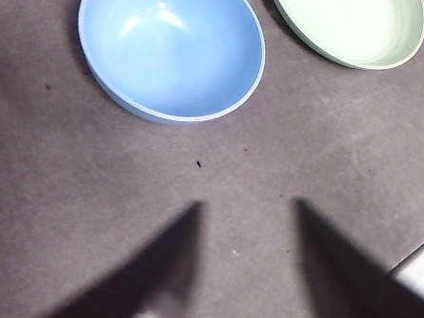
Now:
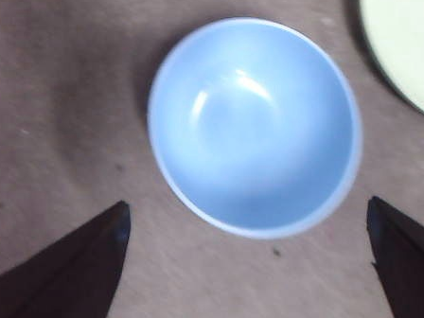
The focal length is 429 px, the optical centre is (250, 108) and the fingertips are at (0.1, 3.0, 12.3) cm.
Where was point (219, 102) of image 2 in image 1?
[142, 30]
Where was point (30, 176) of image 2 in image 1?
out of view
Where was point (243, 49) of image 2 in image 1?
out of view
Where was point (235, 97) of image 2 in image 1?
[157, 27]
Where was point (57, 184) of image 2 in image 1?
out of view
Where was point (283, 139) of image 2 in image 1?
[201, 63]
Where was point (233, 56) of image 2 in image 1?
out of view
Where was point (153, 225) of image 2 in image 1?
[83, 138]
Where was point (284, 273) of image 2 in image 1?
[205, 179]
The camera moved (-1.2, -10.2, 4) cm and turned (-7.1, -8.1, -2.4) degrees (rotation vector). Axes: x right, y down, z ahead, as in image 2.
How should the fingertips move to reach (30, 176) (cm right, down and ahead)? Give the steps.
Same point in image 1: out of view, so can't triangulate
Depth by eye ≈ 27.6 cm
Right of the camera ≈ -14.0 cm
Down from the camera ≈ 4.4 cm
From the fingertips = (right, down, depth) − fingertips = (-14.0, 4.4, 27.6) − (0.1, 3.0, 12.3) = (-14.1, 1.4, 15.3) cm
Between the fingers? no
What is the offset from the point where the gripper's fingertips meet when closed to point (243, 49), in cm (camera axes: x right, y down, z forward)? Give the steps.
Same point in image 1: out of view, so can't triangulate
Depth by eye ≈ 30.0 cm
Right of the camera = (x − centre x) × depth ÷ focal length = (243 − 250) × 30.0 ÷ 429 = -0.5 cm
Down from the camera = (y − centre y) × depth ÷ focal length = (49 − 108) × 30.0 ÷ 429 = -4.1 cm
From the fingertips = (right, down, depth) − fingertips = (-0.5, -4.1, 30.0) − (0.1, 3.0, 12.3) = (-0.6, -7.1, 17.7) cm
Between the fingers? no
